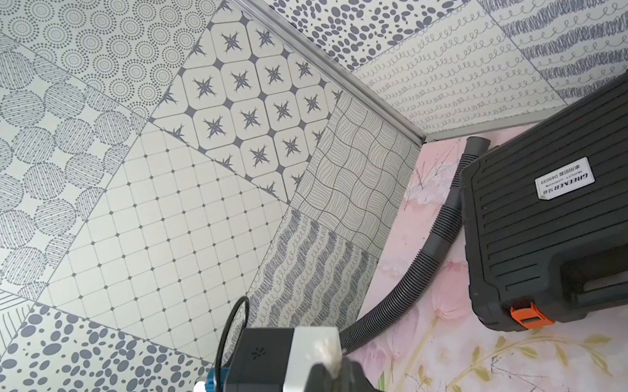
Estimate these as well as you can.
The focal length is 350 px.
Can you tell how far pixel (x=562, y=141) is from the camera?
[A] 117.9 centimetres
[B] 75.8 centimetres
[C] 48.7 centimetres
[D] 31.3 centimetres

[C]

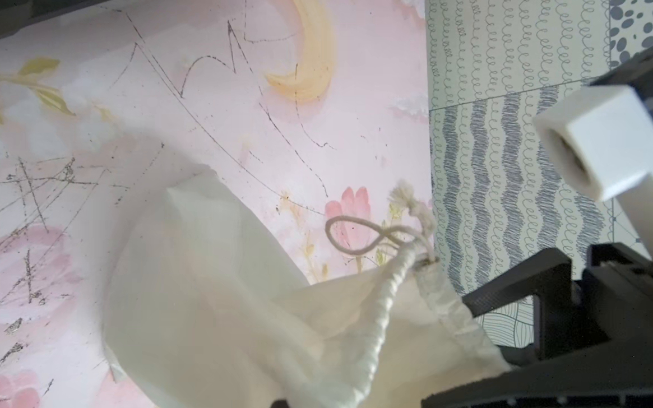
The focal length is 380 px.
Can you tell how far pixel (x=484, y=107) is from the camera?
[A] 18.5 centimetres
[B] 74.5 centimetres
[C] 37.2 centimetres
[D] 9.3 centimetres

[B]

